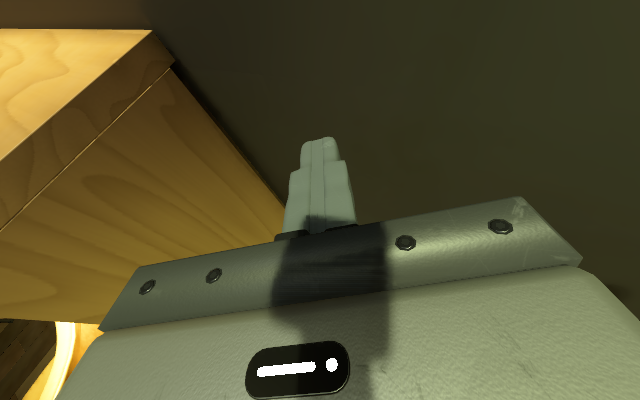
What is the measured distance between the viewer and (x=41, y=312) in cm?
26.3

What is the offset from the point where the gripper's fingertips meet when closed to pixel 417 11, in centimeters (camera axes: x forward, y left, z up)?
(-0.8, -5.4, 7.9)

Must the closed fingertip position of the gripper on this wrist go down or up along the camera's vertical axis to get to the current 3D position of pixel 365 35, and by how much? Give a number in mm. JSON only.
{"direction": "up", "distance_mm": 83}

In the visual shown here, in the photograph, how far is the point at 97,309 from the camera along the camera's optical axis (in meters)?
0.309

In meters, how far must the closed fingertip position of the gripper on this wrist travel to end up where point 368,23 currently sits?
0.091

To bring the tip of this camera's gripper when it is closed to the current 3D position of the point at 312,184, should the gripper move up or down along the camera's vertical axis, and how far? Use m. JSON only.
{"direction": "down", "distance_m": 0.021}

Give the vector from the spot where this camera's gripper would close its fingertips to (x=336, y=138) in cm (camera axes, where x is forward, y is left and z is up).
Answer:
(13.3, -1.8, 4.2)

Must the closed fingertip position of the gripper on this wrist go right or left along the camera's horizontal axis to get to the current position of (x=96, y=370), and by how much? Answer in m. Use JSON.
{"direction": "left", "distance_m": 0.049}

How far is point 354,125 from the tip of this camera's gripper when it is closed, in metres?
0.115

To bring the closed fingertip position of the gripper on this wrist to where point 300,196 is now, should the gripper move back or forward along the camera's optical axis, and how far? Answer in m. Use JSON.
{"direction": "back", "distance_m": 0.045}

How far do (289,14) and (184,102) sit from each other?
0.210m

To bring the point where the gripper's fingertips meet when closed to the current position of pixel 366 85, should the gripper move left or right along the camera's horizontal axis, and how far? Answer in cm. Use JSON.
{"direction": "right", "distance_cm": 3.7}

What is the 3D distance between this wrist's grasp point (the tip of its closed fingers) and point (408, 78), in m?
0.091

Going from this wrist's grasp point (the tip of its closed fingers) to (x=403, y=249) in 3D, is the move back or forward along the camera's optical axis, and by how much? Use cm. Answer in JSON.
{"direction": "back", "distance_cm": 9.2}

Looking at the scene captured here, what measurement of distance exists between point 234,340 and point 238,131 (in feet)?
1.258

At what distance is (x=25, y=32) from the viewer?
1.415 ft

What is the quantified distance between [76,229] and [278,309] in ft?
1.082

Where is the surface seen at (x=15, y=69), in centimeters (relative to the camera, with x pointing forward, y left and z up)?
(33.2, 40.5, 17.4)

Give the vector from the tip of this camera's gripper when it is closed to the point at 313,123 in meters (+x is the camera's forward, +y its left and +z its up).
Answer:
(0.130, 0.008, 0.058)

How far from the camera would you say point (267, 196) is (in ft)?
1.745
